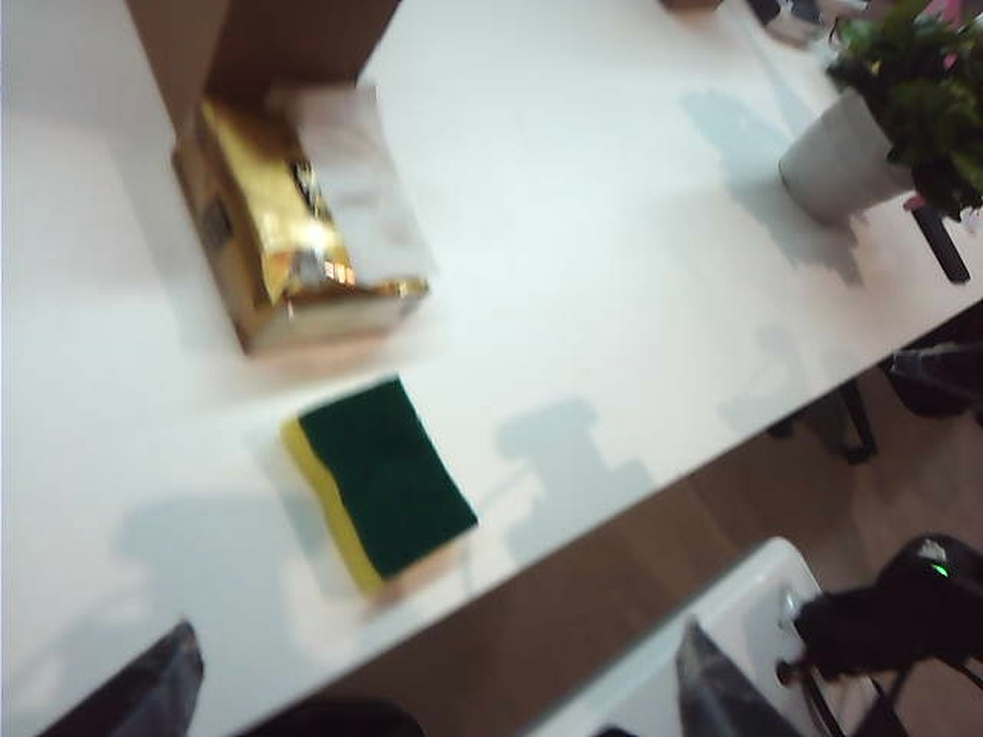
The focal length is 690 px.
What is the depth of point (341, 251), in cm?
38.1
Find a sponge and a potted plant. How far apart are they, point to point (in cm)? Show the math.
Sponge: at (383, 479), depth ≈ 37.8 cm
Potted plant: at (837, 152), depth ≈ 86.4 cm
Offset in the image plane ≈ 57.8 cm
Depth offset = 86.4 − 37.8 = 48.6 cm
Distance = √(offset in the image plane² + depth offset²) = √(57.8² + 48.6²) = 75.5 cm
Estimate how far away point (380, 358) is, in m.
0.445
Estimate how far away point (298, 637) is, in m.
0.347
